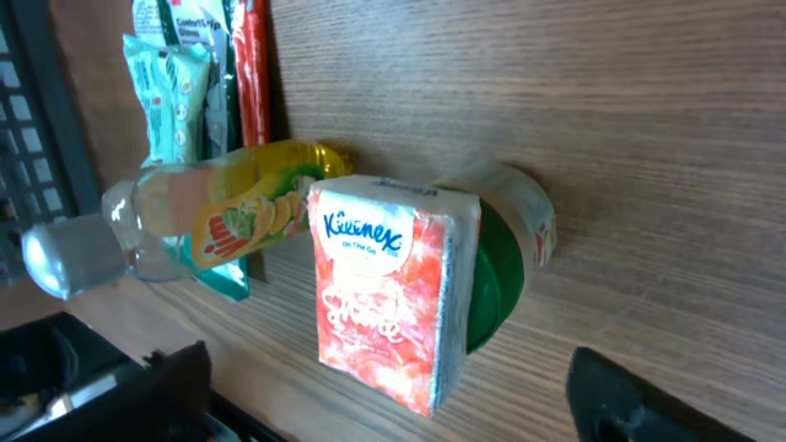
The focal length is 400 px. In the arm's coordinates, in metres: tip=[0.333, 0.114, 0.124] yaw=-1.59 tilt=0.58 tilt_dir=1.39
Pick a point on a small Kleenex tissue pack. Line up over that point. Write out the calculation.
Small Kleenex tissue pack: at (394, 228)
Spot straight below the gripper: (445, 307)
Gap right in the image ≈ -0.016 m
Gap up in the image ≈ 0.023 m
Image right, in the arm's axes = (cos(yaw), sin(yaw)) = (cos(-1.59), sin(-1.59)) = (-0.019, -1.000)
Image up, in the arm's axes = (-sin(yaw), cos(yaw)) = (1.000, -0.019)
Move = gap right * image right + gap up * image up = -0.016 * (-0.019, -1.000) + 0.023 * (1.000, -0.019) = (0.023, 0.016) m
New position = tip + move = (0.333, 0.114) + (0.023, 0.016) = (0.356, 0.130) m
Length of the move = sqrt(0.023^2 + 0.016^2) = 0.028 m
Lined up to begin with (within 0.02 m)? 0.028 >= 0.02, so no
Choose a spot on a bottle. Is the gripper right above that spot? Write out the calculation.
Bottle: at (187, 216)
Spot straight below the gripper: (445, 307)
Gap right in the image ≈ -0.131 m
Gap up in the image ≈ 0.003 m
Image right, in the arm's axes = (cos(yaw), sin(yaw)) = (cos(-1.59), sin(-1.59)) = (-0.019, -1.000)
Image up, in the arm's axes = (-sin(yaw), cos(yaw)) = (1.000, -0.019)
Move = gap right * image right + gap up * image up = -0.131 * (-0.019, -1.000) + 0.003 * (1.000, -0.019) = (0.005, 0.131) m
New position = tip + move = (0.333, 0.114) + (0.005, 0.131) = (0.338, 0.245) m
Length of the move = sqrt(0.005^2 + 0.131^2) = 0.131 m
Lined up (within 0.02 m)? 0.131 >= 0.02, so no
